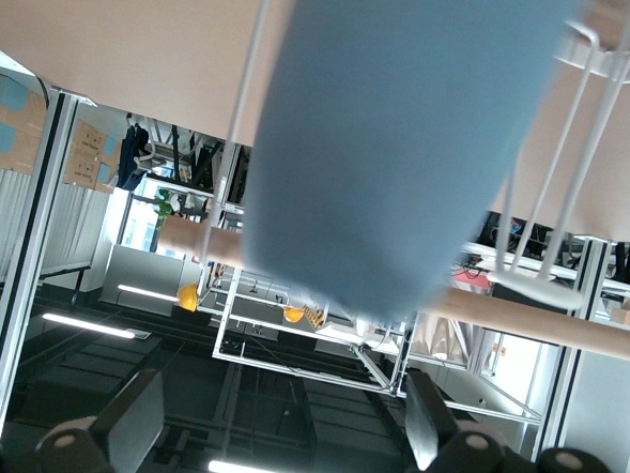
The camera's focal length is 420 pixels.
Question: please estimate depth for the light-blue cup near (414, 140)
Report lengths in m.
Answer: 0.120 metres

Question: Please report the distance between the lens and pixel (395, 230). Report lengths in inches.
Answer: 5.0 inches

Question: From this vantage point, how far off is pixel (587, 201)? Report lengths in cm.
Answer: 61.8 centimetres

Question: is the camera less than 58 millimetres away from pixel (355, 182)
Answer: no

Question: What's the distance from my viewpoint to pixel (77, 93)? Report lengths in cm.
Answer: 76.0 centimetres

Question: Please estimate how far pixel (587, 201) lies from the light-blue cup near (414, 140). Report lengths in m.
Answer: 0.625 metres

